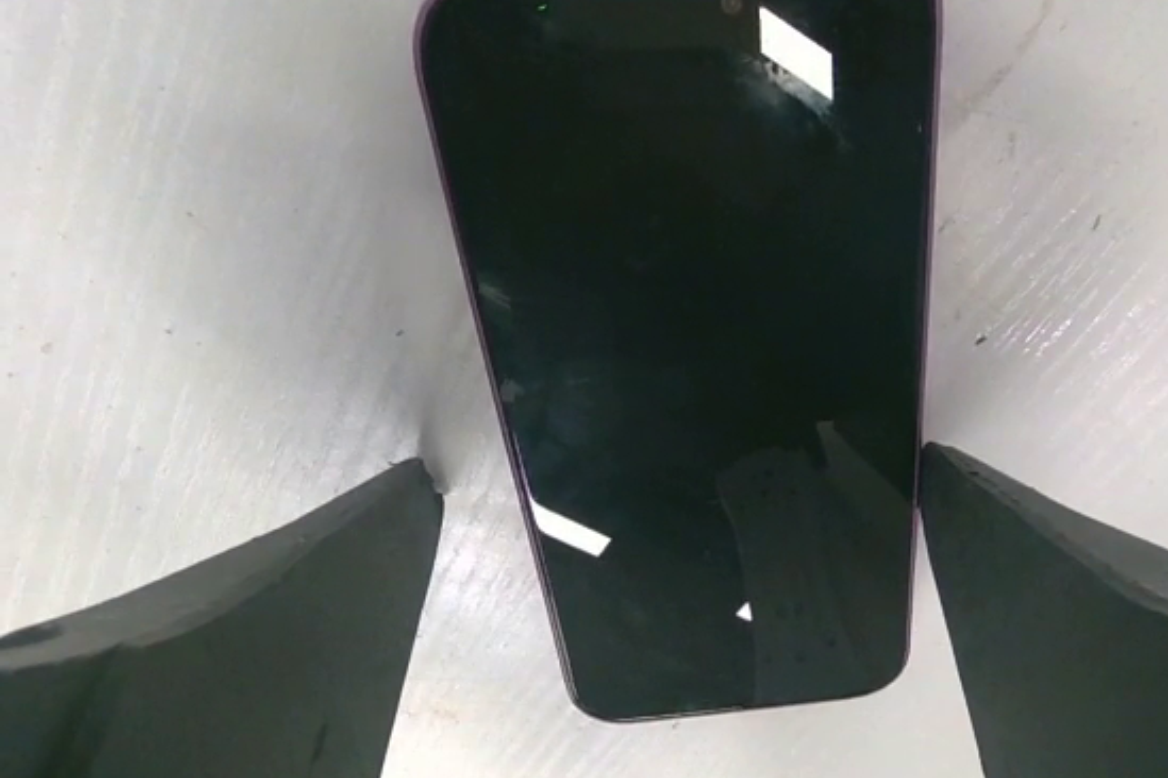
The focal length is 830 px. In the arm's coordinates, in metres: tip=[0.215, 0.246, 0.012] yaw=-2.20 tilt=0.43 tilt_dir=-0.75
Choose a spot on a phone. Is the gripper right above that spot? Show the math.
Phone: at (683, 134)
Spot straight below the gripper: (675, 468)
Gap right in the picture ≈ 0.001 m
Gap up in the picture ≈ 0.060 m
Picture right, in the arm's axes = (cos(yaw), sin(yaw)) = (cos(-2.20), sin(-2.20)) = (-0.589, -0.808)
Picture up, in the arm's axes = (-sin(yaw), cos(yaw)) = (0.808, -0.589)
Move = gap right · picture right + gap up · picture up = 0.001 · (-0.589, -0.808) + 0.060 · (0.808, -0.589) = (0.048, -0.036) m
Goal = tip + move = (0.215, 0.246) + (0.048, -0.036) = (0.263, 0.210) m
Distance to move = √(0.048² + (-0.036)²) = 0.060 m
Lined up (within 0.02 m)? 0.060 ≥ 0.02, so no
